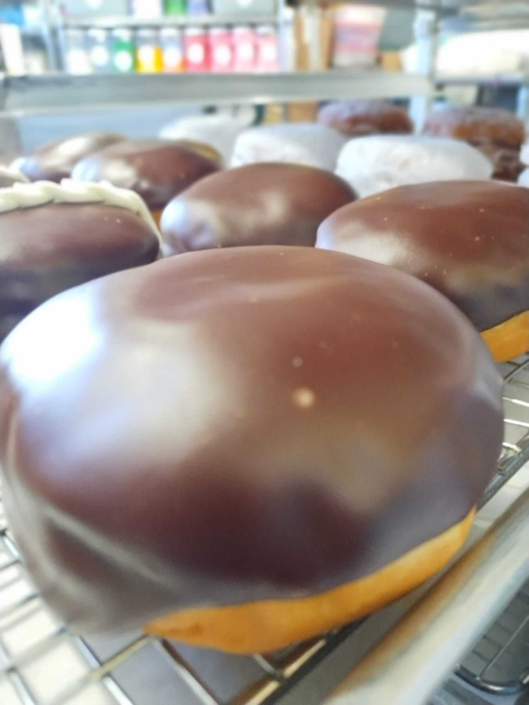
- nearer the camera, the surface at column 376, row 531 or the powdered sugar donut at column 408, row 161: surface at column 376, row 531
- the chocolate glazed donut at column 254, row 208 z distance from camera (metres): 0.465
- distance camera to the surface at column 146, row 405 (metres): 0.299
